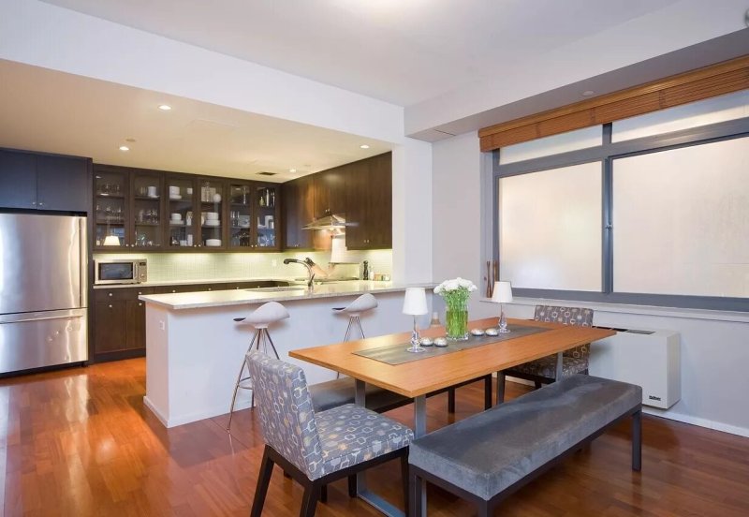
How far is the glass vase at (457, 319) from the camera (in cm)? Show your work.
Edge pixels: (456, 303), (456, 340)
True size ≈ 22.9 cm
Size in the image = 340 - 303 = 37 px
Focal length ≈ 440 px
Depth = focal length × true size / size in the image = 440 × 22.9 / 37 = 272.3 cm
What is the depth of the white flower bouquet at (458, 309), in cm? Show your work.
Edge pixels: (456, 277), (456, 340)
True size ≈ 39.1 cm
Size in the image = 340 - 277 = 63 px
Depth = focal length × true size / size in the image = 440 × 39.1 / 63 = 273.1 cm
